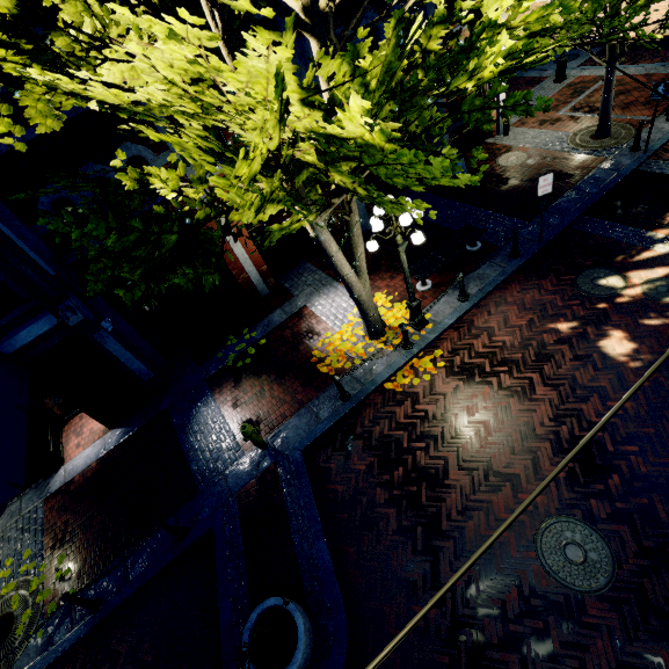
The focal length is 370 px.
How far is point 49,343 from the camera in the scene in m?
8.64

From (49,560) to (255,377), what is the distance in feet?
20.2

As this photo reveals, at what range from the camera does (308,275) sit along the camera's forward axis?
1252 cm

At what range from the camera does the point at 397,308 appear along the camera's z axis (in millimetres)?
10168

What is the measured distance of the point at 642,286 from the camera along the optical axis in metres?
8.41

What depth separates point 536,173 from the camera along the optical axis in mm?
12228

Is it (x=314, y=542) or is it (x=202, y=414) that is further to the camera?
(x=202, y=414)

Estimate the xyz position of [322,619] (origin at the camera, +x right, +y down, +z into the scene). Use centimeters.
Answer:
(-20, 462, 620)

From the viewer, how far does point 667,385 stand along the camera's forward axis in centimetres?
697

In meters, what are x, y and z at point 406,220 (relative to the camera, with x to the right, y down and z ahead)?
(1.34, -2.14, 6.91)

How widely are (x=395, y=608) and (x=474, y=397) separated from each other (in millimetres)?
4093

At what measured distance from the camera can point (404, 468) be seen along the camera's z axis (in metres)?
7.49

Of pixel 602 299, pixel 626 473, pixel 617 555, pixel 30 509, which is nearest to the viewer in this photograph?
pixel 617 555

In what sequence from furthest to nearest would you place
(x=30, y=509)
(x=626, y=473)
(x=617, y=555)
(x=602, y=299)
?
(x=30, y=509)
(x=602, y=299)
(x=626, y=473)
(x=617, y=555)

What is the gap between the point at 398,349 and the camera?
30.4 ft

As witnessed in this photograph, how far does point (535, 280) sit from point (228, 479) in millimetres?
8867

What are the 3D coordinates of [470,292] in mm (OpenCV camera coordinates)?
(3530, -1105, 9731)

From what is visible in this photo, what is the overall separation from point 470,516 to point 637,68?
728 inches

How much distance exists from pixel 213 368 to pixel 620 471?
379 inches

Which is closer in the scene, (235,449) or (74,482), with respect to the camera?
(235,449)

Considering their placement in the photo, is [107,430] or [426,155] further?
[107,430]

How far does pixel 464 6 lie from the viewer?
4469mm

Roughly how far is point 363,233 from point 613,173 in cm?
764
